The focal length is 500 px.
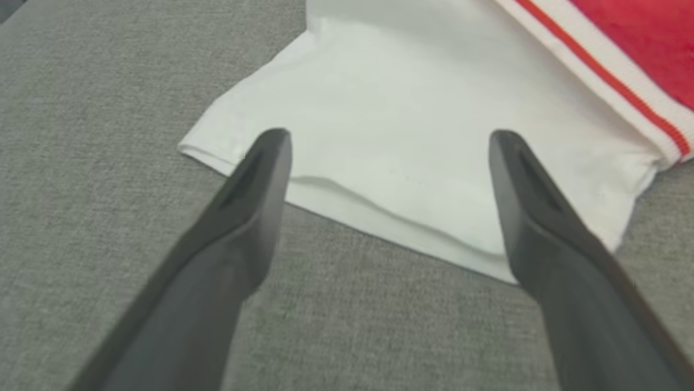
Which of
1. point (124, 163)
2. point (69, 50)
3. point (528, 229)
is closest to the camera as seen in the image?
point (528, 229)

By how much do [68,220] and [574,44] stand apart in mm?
169

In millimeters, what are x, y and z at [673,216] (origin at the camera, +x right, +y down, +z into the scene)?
(91, 6, 135)

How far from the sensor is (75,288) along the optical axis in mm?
153

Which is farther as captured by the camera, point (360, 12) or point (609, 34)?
point (360, 12)

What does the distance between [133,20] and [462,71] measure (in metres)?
0.163

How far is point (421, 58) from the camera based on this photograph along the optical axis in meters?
0.167

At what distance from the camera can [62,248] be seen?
16.2cm

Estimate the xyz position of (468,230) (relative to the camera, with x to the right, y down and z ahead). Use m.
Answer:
(0.033, 0.009, 0.135)

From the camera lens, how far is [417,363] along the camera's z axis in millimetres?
127

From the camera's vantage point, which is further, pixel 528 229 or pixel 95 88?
pixel 95 88

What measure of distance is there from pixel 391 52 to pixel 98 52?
5.38 inches

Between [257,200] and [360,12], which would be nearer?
[257,200]

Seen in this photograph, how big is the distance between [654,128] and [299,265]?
10.5 centimetres

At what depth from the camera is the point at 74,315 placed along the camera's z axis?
0.487 ft

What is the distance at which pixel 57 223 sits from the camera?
168 millimetres

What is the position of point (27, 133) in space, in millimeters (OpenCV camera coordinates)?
(-125, -24, 196)

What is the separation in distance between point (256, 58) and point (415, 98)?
0.241 feet

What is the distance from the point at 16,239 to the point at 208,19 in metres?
0.116

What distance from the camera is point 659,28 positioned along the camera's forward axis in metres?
0.133

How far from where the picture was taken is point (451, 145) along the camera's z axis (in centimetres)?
15.0

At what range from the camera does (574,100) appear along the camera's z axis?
5.45 inches

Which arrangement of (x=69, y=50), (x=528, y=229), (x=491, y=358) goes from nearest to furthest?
(x=528, y=229)
(x=491, y=358)
(x=69, y=50)
